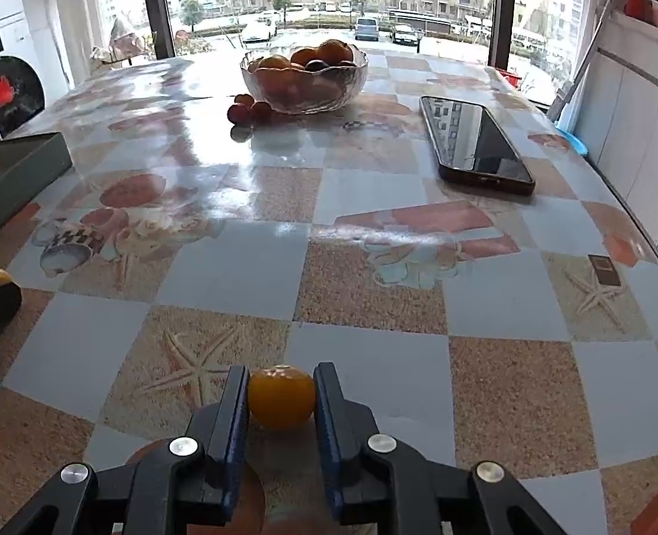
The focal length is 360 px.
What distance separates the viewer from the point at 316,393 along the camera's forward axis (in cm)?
10.3

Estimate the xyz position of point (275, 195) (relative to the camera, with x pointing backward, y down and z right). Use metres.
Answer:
(-0.215, -0.044, -0.031)

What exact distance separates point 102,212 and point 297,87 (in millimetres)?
191

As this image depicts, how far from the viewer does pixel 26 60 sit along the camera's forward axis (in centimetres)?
100.9

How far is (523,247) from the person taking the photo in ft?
0.617

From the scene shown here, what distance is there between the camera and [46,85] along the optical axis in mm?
1279

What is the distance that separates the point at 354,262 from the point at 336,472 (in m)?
0.117

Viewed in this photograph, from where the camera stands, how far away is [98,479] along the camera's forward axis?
0.057 m

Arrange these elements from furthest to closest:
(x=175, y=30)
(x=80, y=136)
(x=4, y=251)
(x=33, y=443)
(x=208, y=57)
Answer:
(x=175, y=30) > (x=208, y=57) > (x=80, y=136) > (x=4, y=251) > (x=33, y=443)

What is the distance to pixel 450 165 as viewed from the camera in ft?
0.763

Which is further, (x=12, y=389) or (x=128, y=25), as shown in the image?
(x=128, y=25)

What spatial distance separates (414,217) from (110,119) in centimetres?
36.3

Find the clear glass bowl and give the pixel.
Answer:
(304,82)

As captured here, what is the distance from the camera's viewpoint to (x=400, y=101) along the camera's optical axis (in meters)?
0.352

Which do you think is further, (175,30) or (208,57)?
(175,30)

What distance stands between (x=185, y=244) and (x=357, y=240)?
9.0 centimetres

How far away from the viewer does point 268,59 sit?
0.934ft

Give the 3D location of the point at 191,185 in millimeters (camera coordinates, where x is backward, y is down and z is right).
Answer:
(-225, -56, -90)
